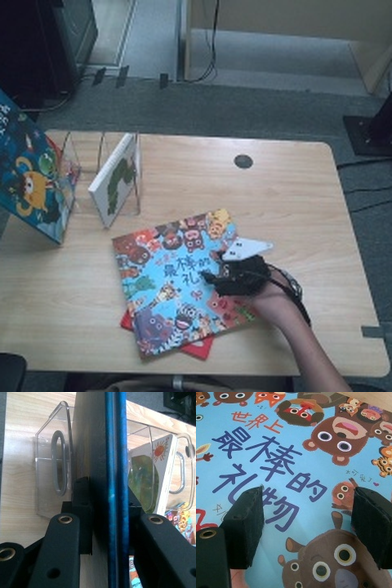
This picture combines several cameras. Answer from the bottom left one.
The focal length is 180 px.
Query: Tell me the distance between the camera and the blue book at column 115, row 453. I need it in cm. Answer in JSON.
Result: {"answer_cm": 7.2}
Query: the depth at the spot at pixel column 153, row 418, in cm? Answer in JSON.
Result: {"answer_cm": 50.4}
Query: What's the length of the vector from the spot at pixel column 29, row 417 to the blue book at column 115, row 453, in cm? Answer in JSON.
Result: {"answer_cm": 29.8}
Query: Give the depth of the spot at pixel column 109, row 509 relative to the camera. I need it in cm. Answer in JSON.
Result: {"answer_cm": 7.1}
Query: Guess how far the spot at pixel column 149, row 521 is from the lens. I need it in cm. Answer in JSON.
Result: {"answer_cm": 7.7}
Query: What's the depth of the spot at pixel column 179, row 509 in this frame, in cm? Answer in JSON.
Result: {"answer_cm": 52.0}
